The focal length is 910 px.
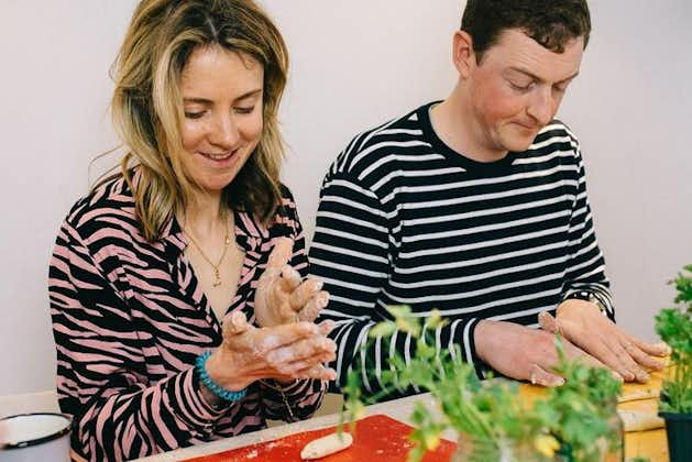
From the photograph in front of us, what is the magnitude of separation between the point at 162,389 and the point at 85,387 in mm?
147

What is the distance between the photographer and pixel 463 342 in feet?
5.37

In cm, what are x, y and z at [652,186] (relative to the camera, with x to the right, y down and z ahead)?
(96, -14, 285)

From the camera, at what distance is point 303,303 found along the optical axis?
1.36m

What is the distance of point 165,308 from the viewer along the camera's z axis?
60.7 inches

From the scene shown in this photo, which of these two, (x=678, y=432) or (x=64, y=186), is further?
(x=64, y=186)

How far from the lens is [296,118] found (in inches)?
87.1

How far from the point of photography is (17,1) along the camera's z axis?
1835mm

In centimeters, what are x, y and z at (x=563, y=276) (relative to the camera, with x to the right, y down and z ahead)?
(48, 10, 200)

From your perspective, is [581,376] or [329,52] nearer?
[581,376]

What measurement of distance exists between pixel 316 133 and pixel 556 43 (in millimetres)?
718

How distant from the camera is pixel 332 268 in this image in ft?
5.86

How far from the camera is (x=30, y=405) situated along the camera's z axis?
192 cm

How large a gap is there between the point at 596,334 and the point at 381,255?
46 cm

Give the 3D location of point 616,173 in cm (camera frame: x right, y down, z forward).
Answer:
(83, -18, 279)

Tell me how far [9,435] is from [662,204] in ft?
7.42

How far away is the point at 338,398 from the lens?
7.52ft

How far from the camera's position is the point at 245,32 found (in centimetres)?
153

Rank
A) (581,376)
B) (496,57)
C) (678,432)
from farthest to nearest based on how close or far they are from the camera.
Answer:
(496,57), (678,432), (581,376)

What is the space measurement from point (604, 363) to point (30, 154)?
1.21m

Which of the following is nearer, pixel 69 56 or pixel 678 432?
pixel 678 432

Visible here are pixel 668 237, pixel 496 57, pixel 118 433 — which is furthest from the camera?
pixel 668 237

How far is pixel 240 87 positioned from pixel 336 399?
1.05 m
